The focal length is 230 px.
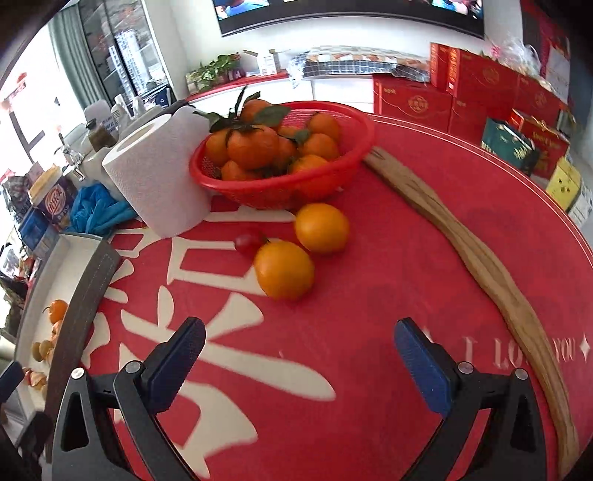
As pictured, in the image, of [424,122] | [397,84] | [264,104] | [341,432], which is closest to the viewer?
[341,432]

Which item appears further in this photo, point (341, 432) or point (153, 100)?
point (153, 100)

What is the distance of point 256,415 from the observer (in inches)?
4.11

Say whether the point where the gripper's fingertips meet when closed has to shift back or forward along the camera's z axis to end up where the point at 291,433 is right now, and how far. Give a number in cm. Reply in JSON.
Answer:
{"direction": "back", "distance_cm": 3.3}

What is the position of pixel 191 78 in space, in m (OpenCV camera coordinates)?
(-0.893, -1.451, 1.328)

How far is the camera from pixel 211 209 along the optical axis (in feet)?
0.697

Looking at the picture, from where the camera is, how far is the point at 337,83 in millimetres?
1106

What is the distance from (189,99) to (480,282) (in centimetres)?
199.0

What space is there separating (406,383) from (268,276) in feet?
0.332

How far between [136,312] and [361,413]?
186mm

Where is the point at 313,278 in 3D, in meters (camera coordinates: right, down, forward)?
(0.009, 0.015, 0.137)

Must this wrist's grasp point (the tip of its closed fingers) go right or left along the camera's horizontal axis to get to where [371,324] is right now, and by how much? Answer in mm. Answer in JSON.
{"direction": "right", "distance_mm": 42}

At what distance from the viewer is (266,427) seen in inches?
3.92

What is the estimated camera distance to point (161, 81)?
1290 mm

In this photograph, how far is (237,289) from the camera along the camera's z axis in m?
0.156

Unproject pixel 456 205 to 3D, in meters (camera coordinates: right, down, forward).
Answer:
(0.143, -0.043, 0.170)

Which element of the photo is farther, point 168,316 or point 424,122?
point 424,122

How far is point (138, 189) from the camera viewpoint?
0.501ft

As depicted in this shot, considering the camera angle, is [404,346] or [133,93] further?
[133,93]

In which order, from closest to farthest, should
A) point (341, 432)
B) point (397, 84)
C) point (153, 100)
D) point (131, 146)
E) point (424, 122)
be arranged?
point (341, 432), point (131, 146), point (397, 84), point (424, 122), point (153, 100)

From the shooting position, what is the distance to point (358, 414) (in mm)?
98

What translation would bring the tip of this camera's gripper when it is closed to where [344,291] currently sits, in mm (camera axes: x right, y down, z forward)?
(28, -12, 13)

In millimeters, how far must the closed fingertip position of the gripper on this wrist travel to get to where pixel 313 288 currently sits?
24

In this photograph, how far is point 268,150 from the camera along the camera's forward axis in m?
0.160

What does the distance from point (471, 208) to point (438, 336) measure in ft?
0.423

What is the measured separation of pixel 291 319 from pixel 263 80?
1610 millimetres

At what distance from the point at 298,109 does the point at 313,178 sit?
157 millimetres
